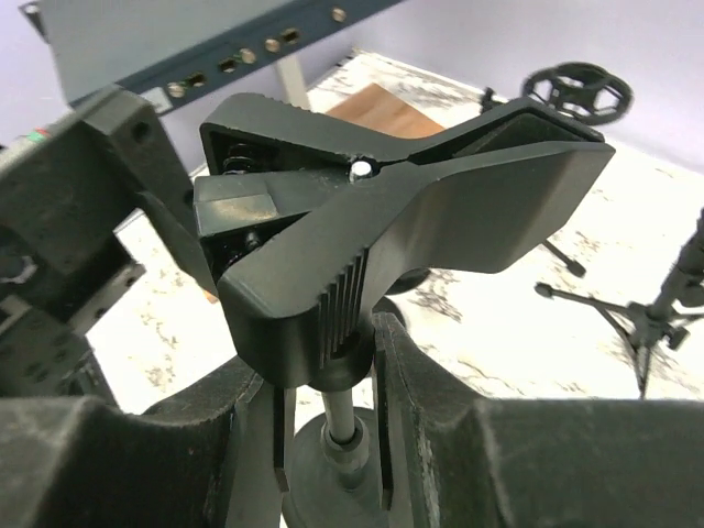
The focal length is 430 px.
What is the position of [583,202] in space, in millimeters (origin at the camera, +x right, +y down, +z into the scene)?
(293, -81, 550)

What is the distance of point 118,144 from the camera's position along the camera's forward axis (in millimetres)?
147

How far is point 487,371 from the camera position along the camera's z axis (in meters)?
0.464

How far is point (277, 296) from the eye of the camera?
0.234ft

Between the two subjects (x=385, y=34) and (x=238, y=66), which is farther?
(x=385, y=34)

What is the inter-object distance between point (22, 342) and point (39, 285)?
0.022 meters

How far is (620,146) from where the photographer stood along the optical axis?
0.586 metres

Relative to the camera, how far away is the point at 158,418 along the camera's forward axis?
64mm

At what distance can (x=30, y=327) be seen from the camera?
164mm

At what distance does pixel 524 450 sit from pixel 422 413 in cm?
3.3

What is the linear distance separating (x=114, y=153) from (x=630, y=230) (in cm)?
55.1

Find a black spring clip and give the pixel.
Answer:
(406,215)

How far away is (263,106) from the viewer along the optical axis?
0.382 ft

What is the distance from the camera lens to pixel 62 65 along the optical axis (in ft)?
1.229

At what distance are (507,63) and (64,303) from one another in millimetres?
675

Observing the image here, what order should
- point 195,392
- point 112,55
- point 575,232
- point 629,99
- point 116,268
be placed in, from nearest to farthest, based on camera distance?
point 195,392 → point 116,268 → point 112,55 → point 629,99 → point 575,232

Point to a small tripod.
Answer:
(649, 307)

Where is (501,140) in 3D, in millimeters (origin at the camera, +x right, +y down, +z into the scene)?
(40, -35, 119)

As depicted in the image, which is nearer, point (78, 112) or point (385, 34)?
point (78, 112)
